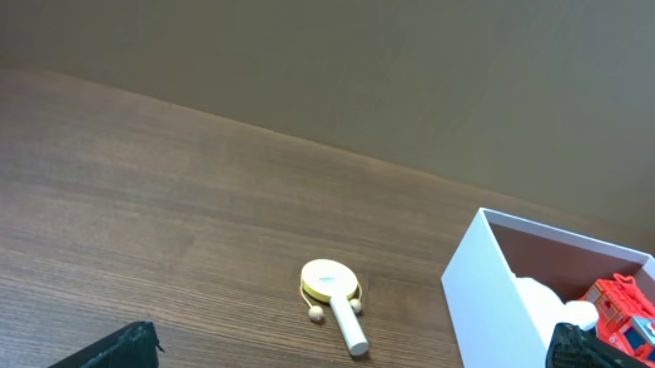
The red fire truck at pixel (634, 329) sideways from the fingers: how far?
23.2 cm to the right

Whether the box at pixel (545, 245) is to the gripper's right. (Y/N)
Y

How far is the red fire truck at pixel (634, 329) beyond where the jaws currently end, along the gripper axis?
about 18.3 cm

In gripper-forward terms, how far away is the box at pixel (545, 245) from the tips?
about 25.6 cm

